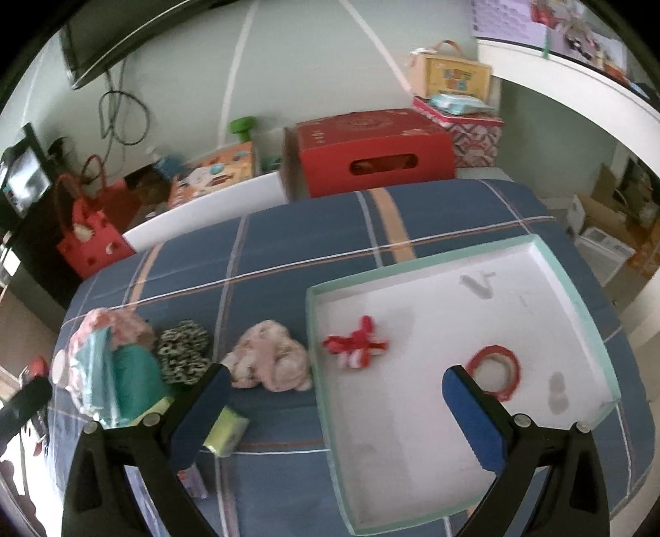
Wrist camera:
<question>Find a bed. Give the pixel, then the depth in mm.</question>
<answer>not in this picture</answer>
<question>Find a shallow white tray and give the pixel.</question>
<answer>[536, 256]</answer>
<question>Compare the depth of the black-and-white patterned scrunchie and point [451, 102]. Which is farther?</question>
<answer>point [451, 102]</answer>
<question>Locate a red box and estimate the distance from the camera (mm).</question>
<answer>[366, 150], 454 mm</answer>
